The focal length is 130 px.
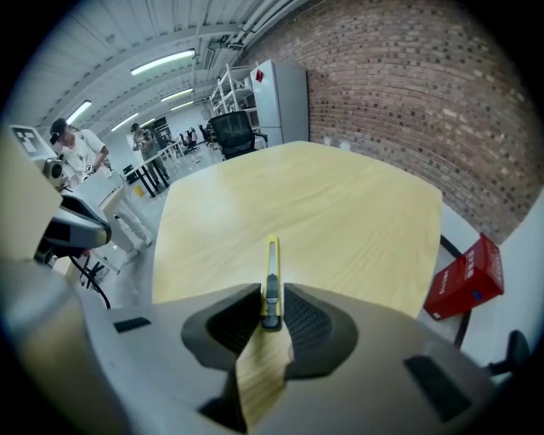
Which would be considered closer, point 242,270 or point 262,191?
point 242,270

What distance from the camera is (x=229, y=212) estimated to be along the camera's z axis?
203 millimetres

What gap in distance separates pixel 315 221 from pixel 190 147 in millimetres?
6392

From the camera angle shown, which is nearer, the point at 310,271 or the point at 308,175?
the point at 310,271

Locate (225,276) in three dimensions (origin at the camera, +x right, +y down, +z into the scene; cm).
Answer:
(-5.2, 6.1, 12.6)

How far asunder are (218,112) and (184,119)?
7.563 feet

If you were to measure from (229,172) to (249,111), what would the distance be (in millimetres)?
2809

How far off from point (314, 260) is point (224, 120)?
68.52 inches

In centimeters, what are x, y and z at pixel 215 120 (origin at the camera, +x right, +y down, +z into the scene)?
(-67.9, -114.4, 118.5)

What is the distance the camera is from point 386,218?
15.3 centimetres

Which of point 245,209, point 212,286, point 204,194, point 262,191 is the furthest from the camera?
point 204,194

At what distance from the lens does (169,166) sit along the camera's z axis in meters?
3.703

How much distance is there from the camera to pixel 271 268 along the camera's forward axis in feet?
0.407

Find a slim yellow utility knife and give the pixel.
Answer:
(270, 279)

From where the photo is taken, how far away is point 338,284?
0.105m

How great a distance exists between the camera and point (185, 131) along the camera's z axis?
422.1 centimetres

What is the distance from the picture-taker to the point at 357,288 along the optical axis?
99mm

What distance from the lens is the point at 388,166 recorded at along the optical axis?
0.284 meters
